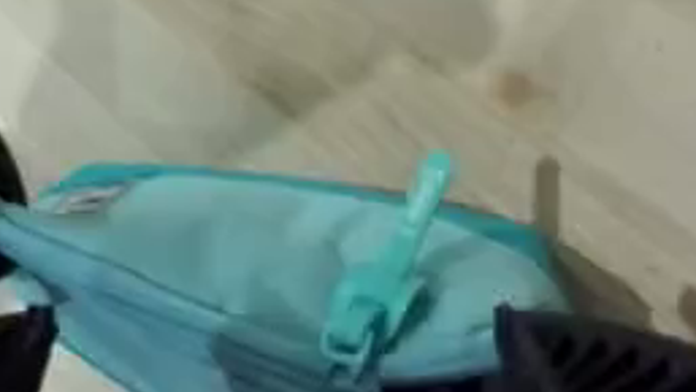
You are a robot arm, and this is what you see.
Report the depth value at the spot at (575, 239). Use a full sentence.
=> Measured from the camera, the spot at (575, 239) is 290 millimeters away.
Given the spot at (112, 101) and the spot at (234, 217), return the one closer to the camera. Use a full sentence.
=> Of the spot at (112, 101) and the spot at (234, 217), the lower depth value goes to the spot at (234, 217).
Work out how far the spot at (128, 358) is from the camera's viewpoint. Use a full sentence.
=> Looking through the camera, the spot at (128, 358) is about 282 millimeters away.
Which one is deeper in the image, the spot at (377, 374) or the spot at (388, 66)? Use a full sentence.
=> From the camera's viewpoint, the farther of the spot at (388, 66) and the spot at (377, 374) is the spot at (388, 66).
